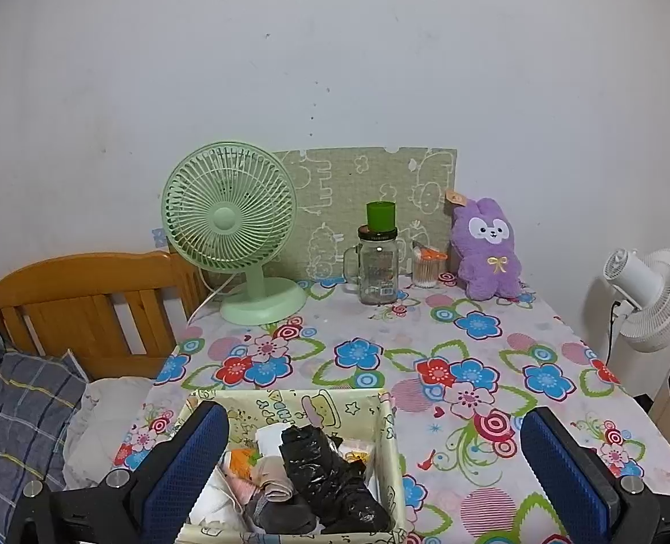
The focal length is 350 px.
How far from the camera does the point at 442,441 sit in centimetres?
34.5

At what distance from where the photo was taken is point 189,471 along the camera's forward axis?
0.079m

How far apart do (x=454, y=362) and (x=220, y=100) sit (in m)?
0.650

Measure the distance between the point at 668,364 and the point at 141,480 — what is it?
5.384 feet

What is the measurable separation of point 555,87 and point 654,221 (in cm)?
52.1

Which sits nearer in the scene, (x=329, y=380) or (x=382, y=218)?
(x=329, y=380)

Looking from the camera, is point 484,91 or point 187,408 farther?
point 484,91

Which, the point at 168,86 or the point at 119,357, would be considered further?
the point at 119,357

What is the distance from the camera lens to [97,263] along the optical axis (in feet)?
2.355

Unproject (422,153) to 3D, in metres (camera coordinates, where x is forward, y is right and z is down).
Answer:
(0.682, 0.175, -0.248)

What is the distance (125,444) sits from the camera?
35.4 cm

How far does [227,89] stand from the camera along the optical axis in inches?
24.55

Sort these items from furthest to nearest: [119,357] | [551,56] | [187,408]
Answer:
1. [119,357]
2. [551,56]
3. [187,408]

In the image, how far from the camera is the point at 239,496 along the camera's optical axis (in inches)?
10.95

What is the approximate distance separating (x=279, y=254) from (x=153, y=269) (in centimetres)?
29.7

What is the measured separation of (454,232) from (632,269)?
1.467ft

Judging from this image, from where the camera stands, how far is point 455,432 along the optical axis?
1.166ft

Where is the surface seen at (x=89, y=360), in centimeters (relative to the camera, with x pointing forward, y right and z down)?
(82.1, -72.4, 23.2)

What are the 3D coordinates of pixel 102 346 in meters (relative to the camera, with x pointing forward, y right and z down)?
(0.810, -0.653, 0.188)

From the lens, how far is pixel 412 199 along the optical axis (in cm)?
71.9

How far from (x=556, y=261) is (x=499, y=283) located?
0.938 feet

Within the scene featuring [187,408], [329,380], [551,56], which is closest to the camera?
[187,408]

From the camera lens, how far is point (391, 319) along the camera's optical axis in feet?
1.969
